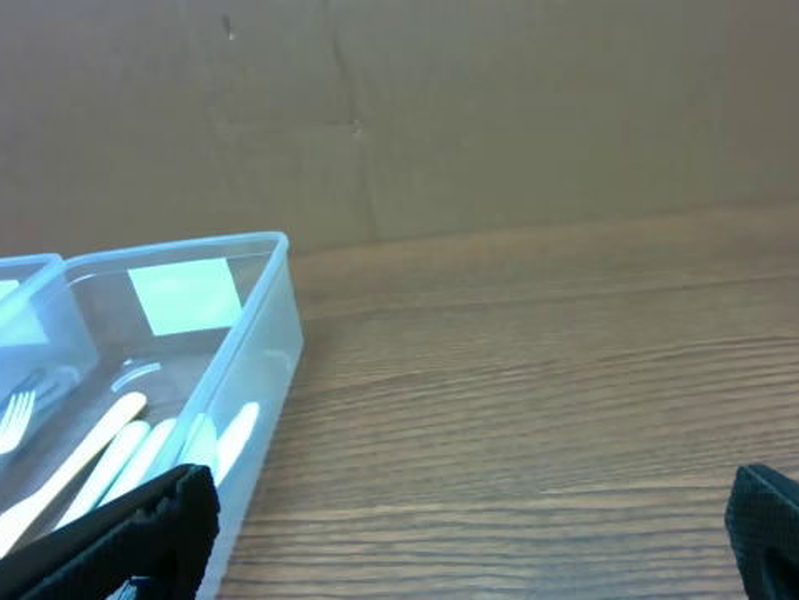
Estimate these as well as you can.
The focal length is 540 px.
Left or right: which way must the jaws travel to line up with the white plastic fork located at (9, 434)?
left
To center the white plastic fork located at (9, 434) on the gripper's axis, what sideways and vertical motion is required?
left 328 millimeters, then down 177 millimeters
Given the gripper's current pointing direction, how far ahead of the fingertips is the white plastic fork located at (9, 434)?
234 millimeters
